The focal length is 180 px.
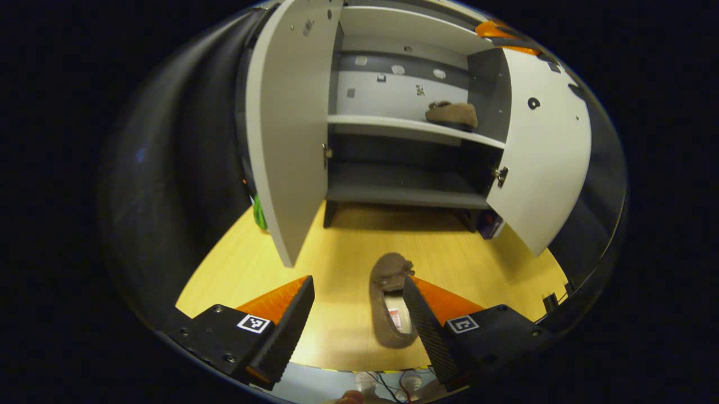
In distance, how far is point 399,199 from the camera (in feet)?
1.414

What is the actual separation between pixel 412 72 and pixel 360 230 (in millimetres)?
636

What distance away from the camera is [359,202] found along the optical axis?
605 mm

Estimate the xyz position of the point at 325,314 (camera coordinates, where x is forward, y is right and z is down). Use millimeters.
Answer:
(276, -66, 235)

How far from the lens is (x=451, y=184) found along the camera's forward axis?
515 mm

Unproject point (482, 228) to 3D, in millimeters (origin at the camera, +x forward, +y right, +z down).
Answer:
(472, 387, 83)

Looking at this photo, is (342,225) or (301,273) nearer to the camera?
(301,273)

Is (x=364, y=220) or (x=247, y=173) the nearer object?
(x=364, y=220)

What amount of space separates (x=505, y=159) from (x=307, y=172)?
1.550ft

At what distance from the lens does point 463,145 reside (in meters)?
0.556

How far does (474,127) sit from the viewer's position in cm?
31.8

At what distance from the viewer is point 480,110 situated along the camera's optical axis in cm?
41.7

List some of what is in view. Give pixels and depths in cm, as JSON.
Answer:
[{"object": "wooden floor", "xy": [337, 252], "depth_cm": 42.1}, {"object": "shoe cabinet", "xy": [393, 139], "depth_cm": 59.9}]

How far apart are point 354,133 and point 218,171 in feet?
1.757

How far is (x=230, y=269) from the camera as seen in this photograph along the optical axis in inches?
12.94

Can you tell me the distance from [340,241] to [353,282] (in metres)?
0.137

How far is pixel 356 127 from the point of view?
0.577 m
